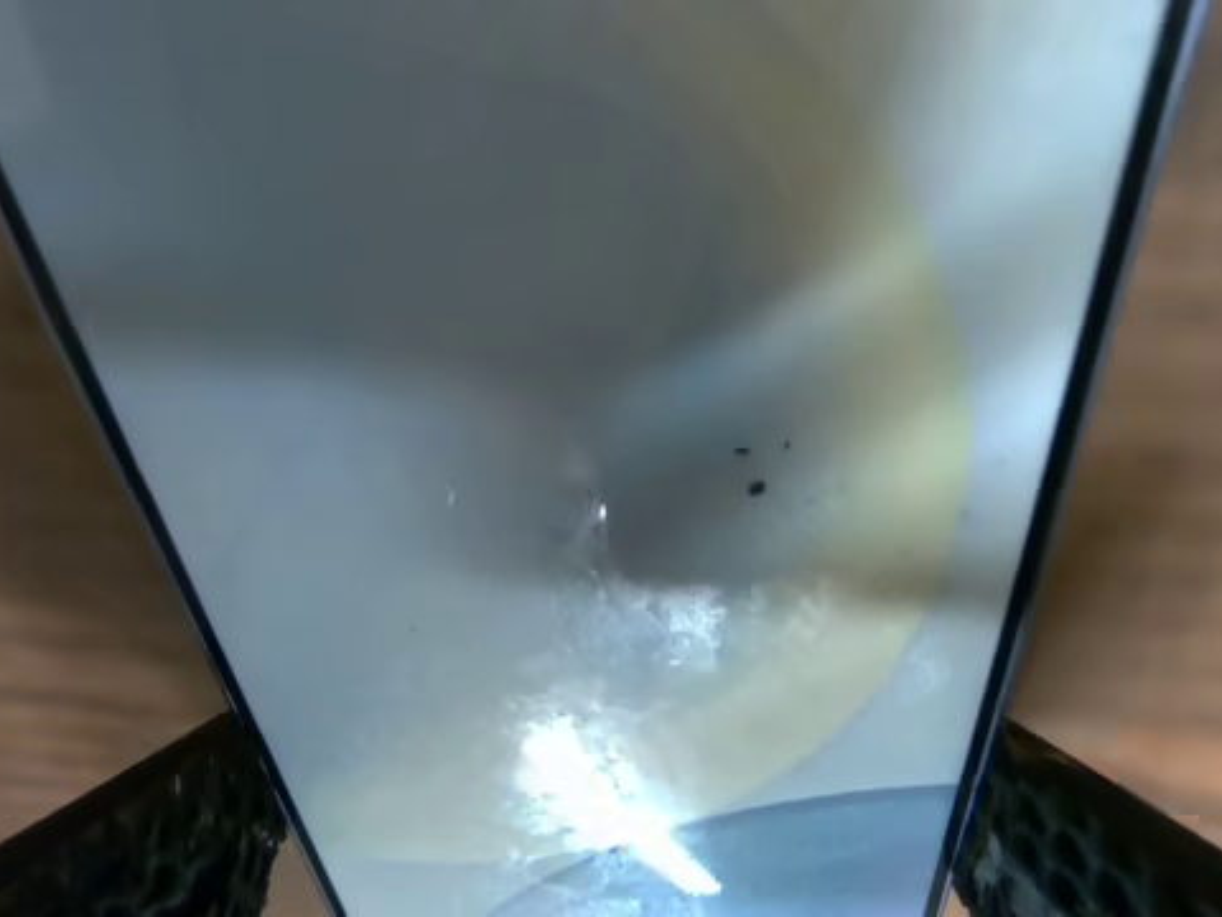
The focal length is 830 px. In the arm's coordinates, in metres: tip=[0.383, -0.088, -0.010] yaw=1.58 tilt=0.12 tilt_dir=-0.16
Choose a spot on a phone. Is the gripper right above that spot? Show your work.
Phone: at (581, 301)
Spot straight below the gripper: (622, 753)
Gap right in the picture ≈ -0.003 m
Gap up in the picture ≈ 0.056 m
Picture right, in the arm's axes = (cos(yaw), sin(yaw)) = (cos(1.58), sin(1.58)) = (-0.009, 1.000)
Picture up, in the arm's axes = (-sin(yaw), cos(yaw)) = (-1.000, -0.009)
Move = gap right × picture right + gap up × picture up = -0.003 × (-0.009, 1.000) + 0.056 × (-1.000, -0.009) = (-0.056, -0.004) m
New position = tip + move = (0.383, -0.088) + (-0.056, -0.004) = (0.327, -0.092) m
Length of the move = √((-0.056)² + (-0.004)²) = 0.056 m
Lined up (within 0.02 m)? 0.056 ≥ 0.02, so no
